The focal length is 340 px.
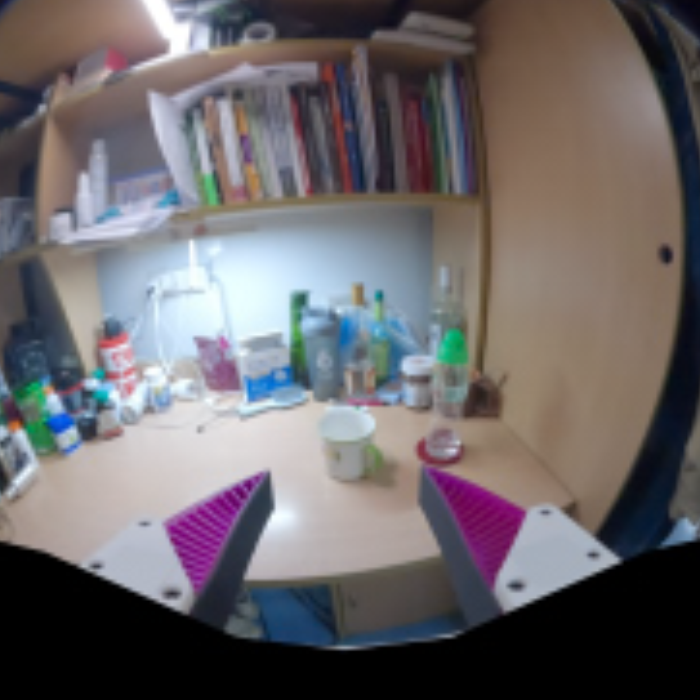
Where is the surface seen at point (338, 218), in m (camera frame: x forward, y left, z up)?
(0.954, 0.033, 0.390)

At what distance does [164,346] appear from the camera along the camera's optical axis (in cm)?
96.0

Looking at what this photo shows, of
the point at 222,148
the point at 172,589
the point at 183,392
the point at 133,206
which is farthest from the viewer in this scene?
the point at 183,392

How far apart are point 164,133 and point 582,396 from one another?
890 mm

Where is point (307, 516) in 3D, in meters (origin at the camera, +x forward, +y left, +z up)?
(0.468, 0.063, -0.253)

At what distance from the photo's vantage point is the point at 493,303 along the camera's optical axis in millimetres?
685

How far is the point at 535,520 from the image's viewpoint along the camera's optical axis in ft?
0.30

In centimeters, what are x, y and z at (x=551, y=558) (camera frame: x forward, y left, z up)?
(6.8, -5.7, -5.9)

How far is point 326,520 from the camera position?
0.46 meters

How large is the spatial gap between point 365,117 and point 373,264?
0.53 metres

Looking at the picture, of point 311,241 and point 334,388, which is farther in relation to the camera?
point 311,241

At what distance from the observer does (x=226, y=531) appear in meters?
0.10

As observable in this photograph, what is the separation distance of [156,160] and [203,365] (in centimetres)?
60.9

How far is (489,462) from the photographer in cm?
56.8

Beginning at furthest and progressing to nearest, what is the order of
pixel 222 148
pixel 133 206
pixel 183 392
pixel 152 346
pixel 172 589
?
pixel 152 346 → pixel 183 392 → pixel 133 206 → pixel 222 148 → pixel 172 589

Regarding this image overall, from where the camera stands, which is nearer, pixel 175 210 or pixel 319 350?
pixel 175 210

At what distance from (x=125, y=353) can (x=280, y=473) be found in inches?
22.25

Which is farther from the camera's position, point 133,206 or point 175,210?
point 133,206

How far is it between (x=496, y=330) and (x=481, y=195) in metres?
0.29

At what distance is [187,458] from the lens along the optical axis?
59.1 centimetres

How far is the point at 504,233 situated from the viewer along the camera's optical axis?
597 mm

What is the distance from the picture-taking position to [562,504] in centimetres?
43.1

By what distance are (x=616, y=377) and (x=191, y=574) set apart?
1.660 ft
